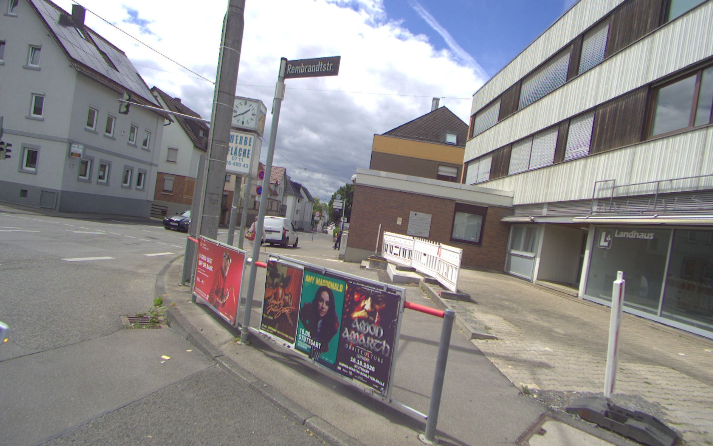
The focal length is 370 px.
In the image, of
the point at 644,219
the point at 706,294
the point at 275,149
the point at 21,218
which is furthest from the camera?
the point at 21,218

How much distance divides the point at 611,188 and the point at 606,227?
1108 mm

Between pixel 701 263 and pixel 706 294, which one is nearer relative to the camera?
pixel 701 263

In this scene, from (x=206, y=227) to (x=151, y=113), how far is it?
91.7 feet

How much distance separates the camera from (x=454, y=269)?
8908 millimetres

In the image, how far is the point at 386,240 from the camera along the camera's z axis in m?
14.5

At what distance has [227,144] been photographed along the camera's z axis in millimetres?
7020

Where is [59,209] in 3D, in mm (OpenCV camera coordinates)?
(-17705, -802, 22494)

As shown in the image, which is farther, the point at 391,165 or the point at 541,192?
the point at 391,165

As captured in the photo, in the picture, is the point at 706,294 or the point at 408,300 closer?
the point at 408,300

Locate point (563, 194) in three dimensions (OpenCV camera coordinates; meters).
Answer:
(7.43, -0.97, 13.31)

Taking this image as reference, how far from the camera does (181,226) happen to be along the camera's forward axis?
2298 centimetres

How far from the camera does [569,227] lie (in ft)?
46.8

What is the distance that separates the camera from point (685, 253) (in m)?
11.8

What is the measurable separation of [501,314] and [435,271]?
339 centimetres

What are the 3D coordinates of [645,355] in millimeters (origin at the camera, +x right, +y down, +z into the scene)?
(4580, 2015, 5805)

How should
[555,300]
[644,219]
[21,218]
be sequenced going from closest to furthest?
[644,219] < [555,300] < [21,218]

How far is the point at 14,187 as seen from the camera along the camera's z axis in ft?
74.0

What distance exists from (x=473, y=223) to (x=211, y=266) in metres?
14.2

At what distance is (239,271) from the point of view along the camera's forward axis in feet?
15.6

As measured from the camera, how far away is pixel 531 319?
7386 millimetres

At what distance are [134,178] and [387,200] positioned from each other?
22022mm

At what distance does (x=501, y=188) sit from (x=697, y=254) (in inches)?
317
